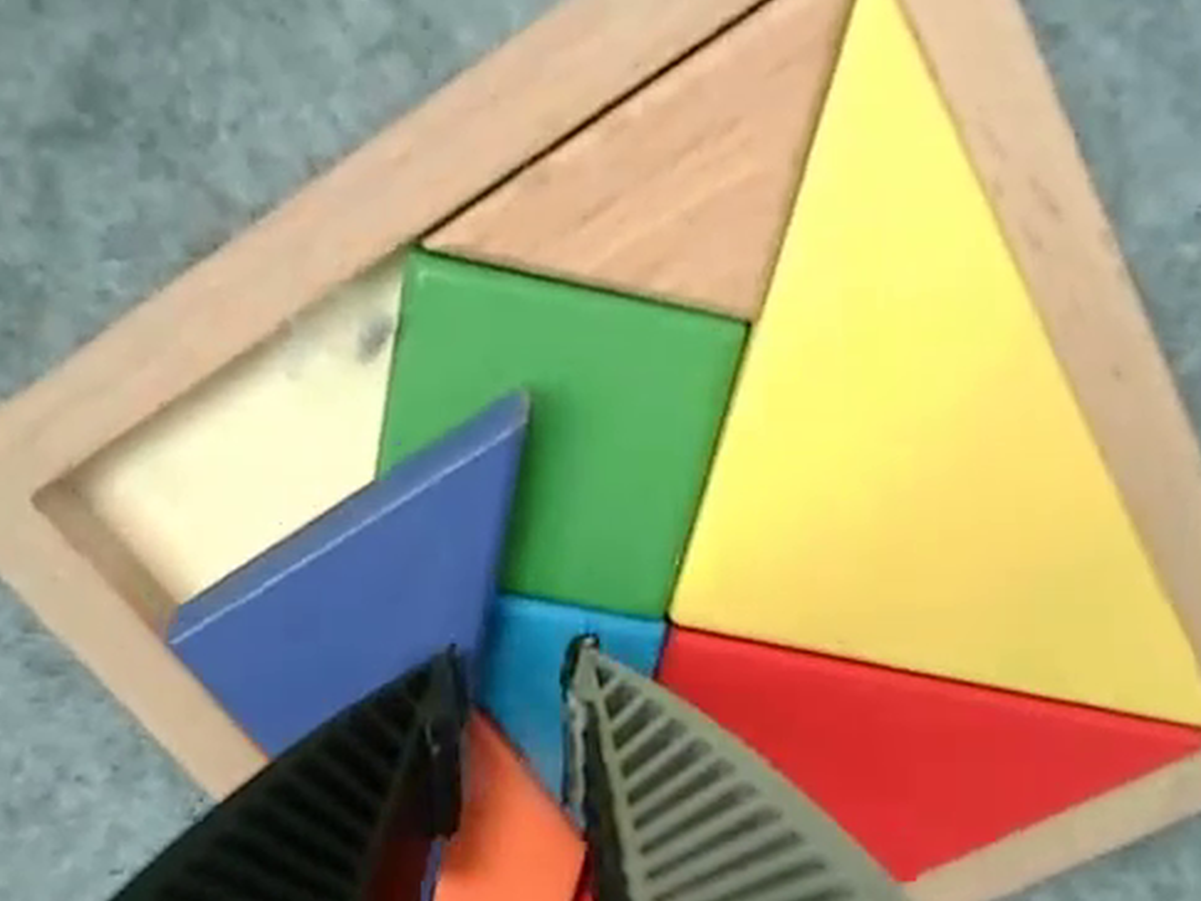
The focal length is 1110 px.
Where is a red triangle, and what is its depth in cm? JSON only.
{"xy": [929, 766], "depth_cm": 13.7}
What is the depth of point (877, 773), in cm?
13.8
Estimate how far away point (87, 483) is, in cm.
13.1
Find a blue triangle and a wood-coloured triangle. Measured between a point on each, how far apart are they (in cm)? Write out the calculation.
Blue triangle: at (385, 585), depth ≈ 12.4 cm
Wood-coloured triangle: at (664, 201), depth ≈ 11.1 cm
Offset across the image ≈ 4.9 cm
Depth offset = 12.4 - 11.1 = 1.3 cm
Distance = sqrt(offset across the image^2 + depth offset^2) = sqrt(4.9^2 + 1.3^2) = 5.1 cm
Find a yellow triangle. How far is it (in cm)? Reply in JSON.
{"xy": [912, 511], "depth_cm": 12.4}
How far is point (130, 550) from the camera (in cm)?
13.4
